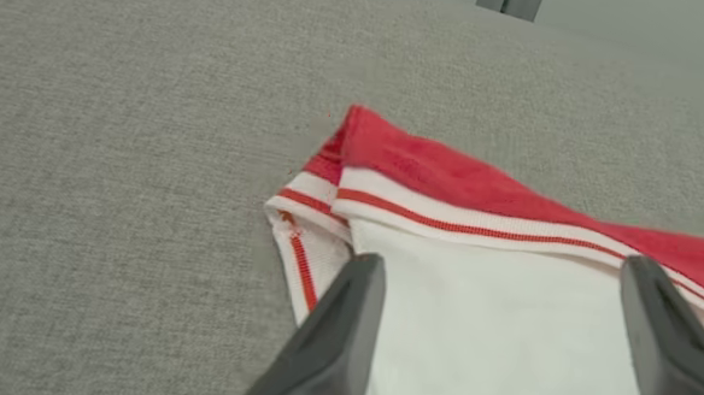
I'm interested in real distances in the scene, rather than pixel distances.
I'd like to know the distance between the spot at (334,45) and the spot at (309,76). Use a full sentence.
Between the spot at (334,45) and the spot at (309,76), the distance is 0.036 metres.
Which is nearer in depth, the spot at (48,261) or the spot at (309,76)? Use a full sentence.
Of the spot at (48,261) and the spot at (309,76), nearest the camera position is the spot at (48,261).
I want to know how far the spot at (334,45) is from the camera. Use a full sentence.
From the look of it, the spot at (334,45) is 0.312 metres from the camera.
